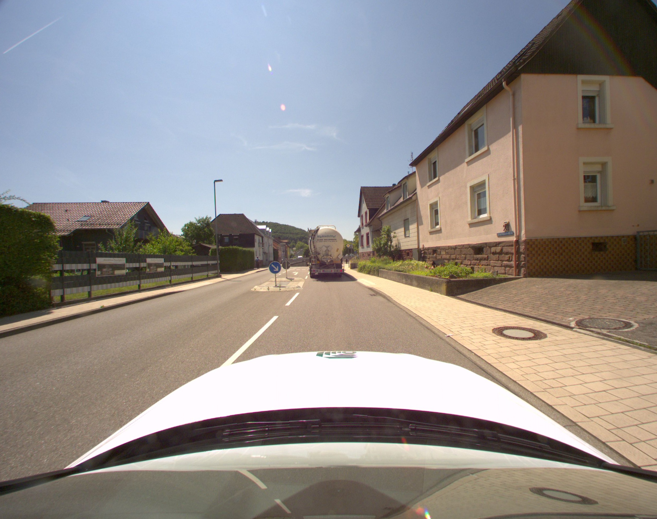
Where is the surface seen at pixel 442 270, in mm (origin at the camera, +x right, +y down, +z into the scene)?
(4511, 497, 10102)

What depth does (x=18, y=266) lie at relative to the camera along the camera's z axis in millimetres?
6529

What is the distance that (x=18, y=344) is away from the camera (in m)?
4.67

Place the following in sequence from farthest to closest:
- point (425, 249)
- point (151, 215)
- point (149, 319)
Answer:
point (151, 215) → point (425, 249) → point (149, 319)

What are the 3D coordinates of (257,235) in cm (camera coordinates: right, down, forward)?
(-1627, -484, 5257)

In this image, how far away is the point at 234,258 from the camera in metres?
26.3

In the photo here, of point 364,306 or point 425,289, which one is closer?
point 364,306

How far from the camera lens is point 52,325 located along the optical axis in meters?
5.86

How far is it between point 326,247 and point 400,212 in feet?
24.2

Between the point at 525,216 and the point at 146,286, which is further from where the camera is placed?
the point at 146,286

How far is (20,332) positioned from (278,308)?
5504 mm

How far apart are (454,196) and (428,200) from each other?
281cm

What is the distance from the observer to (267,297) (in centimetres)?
975

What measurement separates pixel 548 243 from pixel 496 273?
1.94 m

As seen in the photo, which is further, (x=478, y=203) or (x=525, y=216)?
(x=478, y=203)

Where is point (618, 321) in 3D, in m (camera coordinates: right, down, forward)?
(4.96, 1.09, 4.27)

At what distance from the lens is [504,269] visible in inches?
372

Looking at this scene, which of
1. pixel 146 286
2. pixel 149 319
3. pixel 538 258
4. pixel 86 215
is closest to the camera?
pixel 149 319

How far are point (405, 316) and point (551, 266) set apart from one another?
627 cm

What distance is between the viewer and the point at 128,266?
1076cm

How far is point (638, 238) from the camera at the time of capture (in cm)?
884

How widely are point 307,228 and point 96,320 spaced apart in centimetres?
1179

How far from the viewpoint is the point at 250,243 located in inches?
1930
